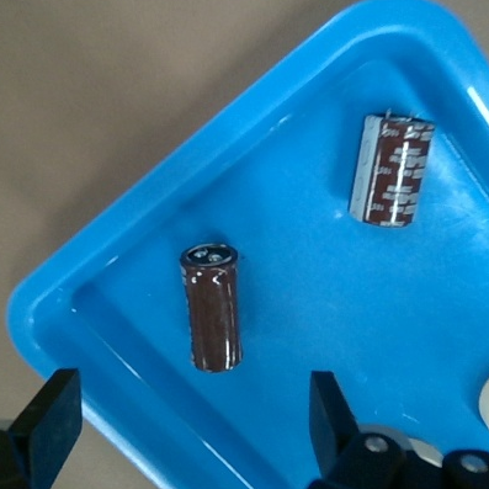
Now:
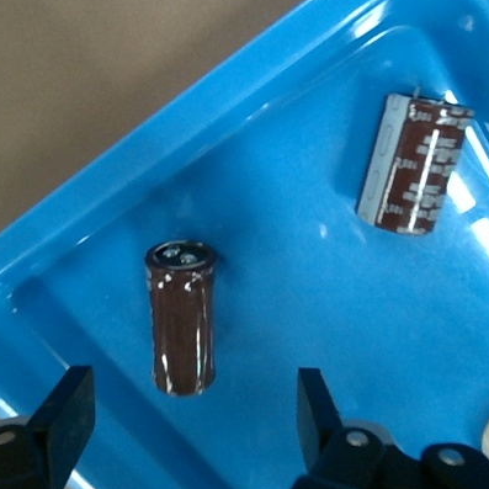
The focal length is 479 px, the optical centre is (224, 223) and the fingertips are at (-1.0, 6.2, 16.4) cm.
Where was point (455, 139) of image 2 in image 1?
[420, 148]
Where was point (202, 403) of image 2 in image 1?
[234, 377]
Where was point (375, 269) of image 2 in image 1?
[370, 257]
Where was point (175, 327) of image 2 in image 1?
[207, 314]
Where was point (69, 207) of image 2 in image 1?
[116, 223]
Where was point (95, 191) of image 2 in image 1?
[137, 208]
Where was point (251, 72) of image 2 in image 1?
[257, 105]
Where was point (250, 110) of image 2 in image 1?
[259, 134]
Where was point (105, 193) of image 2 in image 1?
[145, 210]
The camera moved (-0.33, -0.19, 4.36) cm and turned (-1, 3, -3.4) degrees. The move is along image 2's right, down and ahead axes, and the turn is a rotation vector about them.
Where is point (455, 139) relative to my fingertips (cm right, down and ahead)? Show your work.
Match in image 1: (420, 148)
Lens distortion: small
Corrected for the turn = (420, 148) rotated by (1, -3, 3.4) degrees = (396, 152)
Disparity in x = 396 − 455 = -59 px
Pixels from centre = 396 − 224 = 172 px
Depth = (focal length × move right − pixels from centre × move ahead) / disparity = (479 × (-0.33) − 172 × 4.36) / (-59) = (-158.07 − 749.92) / (-59) = -907.99 / (-59) = 15.4 cm
Right of the camera = (x − centre x) × depth / focal length = (455 − 224) × 15.4 / 479 = 7.4 cm
Down from the camera = (y − centre y) × depth / focal length = (139 − 223) × 15.4 / 479 = -2.7 cm
From the fingertips = (right, down, depth) − fingertips = (7.4, -2.7, 15.4) − (-1.0, 6.2, 16.4) = (8.4, -8.9, -1.0) cm
Would closing now pinch that exact spot? no
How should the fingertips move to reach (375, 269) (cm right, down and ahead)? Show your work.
Match in image 1: (370, 257)
Lens distortion: small
Corrected for the turn = (370, 257) rotated by (1, -3, 3.4) degrees = (341, 256)
Disparity in x = 341 − 375 = -34 px
Pixels from centre = 341 − 224 = 117 px
Depth = (focal length × move right − pixels from centre × move ahead) / disparity = (479 × (-0.33) − 117 × 4.36) / (-34) = (-158.07 − 510.12) / (-34) = -668.19 / (-34) = 19.7 cm
Right of the camera = (x − centre x) × depth / focal length = (375 − 224) × 19.7 / 479 = 6.2 cm
Down from the camera = (y − centre y) × depth / focal length = (269 − 223) × 19.7 / 479 = 1.9 cm
From the fingertips = (right, down, depth) − fingertips = (6.2, 1.9, 19.7) − (-1.0, 6.2, 16.4) = (7.2, -4.3, 3.3) cm
Would closing now pinch that exact spot? no
